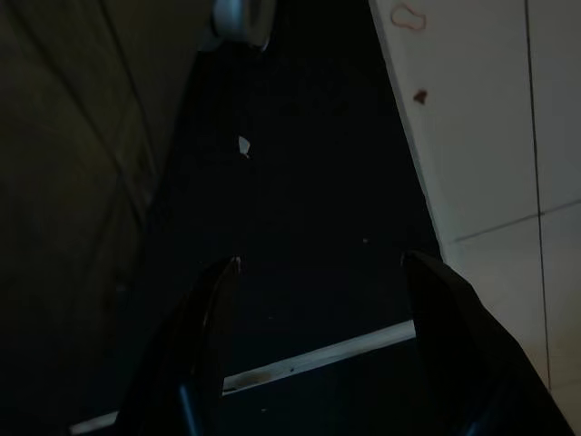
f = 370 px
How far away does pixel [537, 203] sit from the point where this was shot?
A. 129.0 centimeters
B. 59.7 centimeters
B.
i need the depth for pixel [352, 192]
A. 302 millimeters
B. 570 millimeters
B.
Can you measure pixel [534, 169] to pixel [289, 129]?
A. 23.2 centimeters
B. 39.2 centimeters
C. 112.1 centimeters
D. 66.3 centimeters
B.
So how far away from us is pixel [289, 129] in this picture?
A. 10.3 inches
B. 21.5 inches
B.
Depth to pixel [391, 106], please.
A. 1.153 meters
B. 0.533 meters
B.
